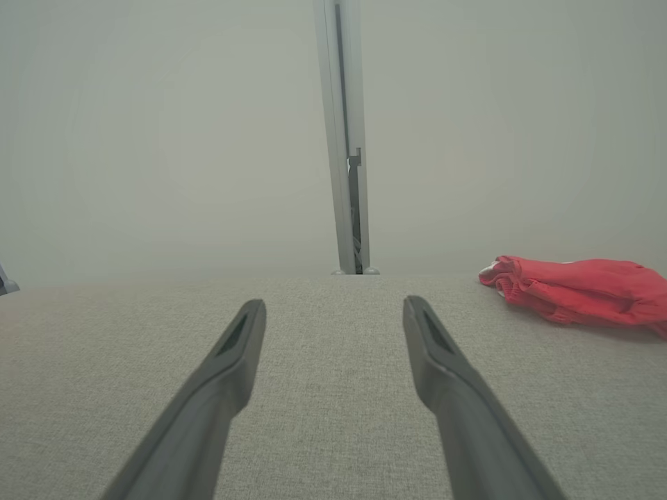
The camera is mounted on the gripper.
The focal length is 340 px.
farther-by the point at column 438, row 142 vs the point at column 64, row 296 (mm): 162
farther-by the point at column 104, row 252 vs the point at column 19, row 311 (mm): 400
farther-by the point at column 60, row 332 vs the point at column 423, row 354 (mm): 300
distance from camera to the point at column 522, row 294 (mm): 334
Euclidean the point at column 64, row 296–the point at column 19, row 311 (mm): 57
